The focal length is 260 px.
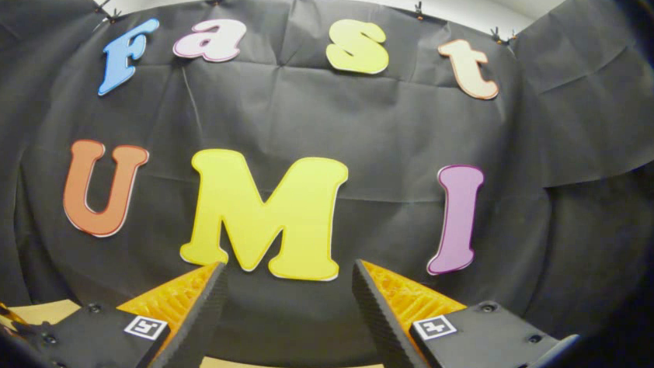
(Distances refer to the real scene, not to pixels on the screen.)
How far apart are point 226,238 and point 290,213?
0.157 m

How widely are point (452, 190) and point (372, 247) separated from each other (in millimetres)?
249

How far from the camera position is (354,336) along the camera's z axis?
54.4 centimetres

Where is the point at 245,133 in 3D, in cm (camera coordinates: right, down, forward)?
(-18.7, -13.3, 54.3)

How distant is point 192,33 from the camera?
1.854 feet

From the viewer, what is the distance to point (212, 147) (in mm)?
533

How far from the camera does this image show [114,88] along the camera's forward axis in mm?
518

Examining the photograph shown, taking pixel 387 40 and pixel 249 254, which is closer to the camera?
pixel 249 254

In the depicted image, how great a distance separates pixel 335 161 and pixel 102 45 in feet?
3.377

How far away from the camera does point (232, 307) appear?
50.5 cm

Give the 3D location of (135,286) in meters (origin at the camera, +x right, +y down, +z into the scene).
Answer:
(-0.511, 0.349, 0.486)

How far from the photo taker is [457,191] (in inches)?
22.16

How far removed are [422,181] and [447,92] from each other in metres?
0.321

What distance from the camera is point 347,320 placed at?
0.534 m

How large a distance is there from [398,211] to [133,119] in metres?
0.754

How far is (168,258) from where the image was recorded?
1.656ft

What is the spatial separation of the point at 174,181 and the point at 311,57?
0.525 metres

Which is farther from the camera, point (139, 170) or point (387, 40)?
point (387, 40)

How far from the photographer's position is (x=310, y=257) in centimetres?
51.8

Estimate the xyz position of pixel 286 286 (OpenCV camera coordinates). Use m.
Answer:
(-0.082, 0.266, 0.517)

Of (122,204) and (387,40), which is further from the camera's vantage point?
(387,40)
